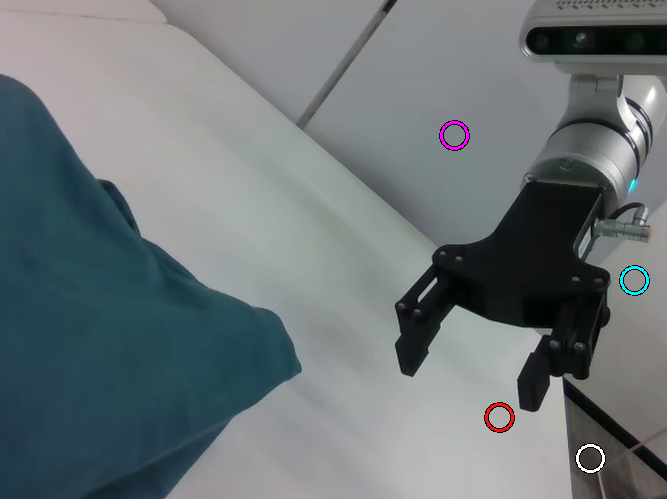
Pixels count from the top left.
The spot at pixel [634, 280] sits 1946 millimetres from the camera.
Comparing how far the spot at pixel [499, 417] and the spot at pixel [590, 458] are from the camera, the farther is the spot at pixel [590, 458].
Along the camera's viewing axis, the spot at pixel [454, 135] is 752 millimetres out.
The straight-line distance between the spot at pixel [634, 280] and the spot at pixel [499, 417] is 1570 millimetres.
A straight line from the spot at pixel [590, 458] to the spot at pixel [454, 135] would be 1545 millimetres long.
